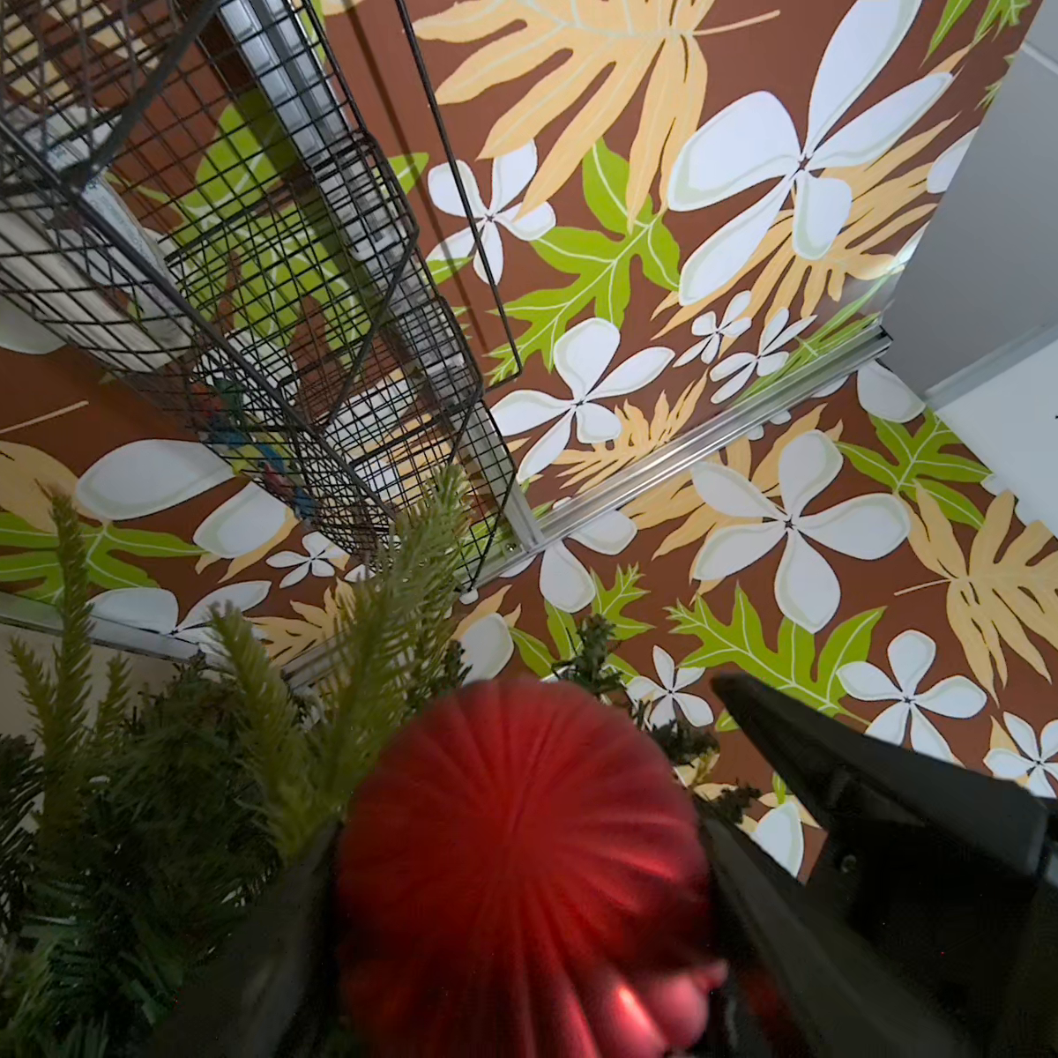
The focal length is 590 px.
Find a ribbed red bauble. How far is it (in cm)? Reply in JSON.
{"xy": [519, 868], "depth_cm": 7.0}
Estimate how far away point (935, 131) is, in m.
0.541
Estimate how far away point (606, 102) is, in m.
0.375
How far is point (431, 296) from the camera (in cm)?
39.4
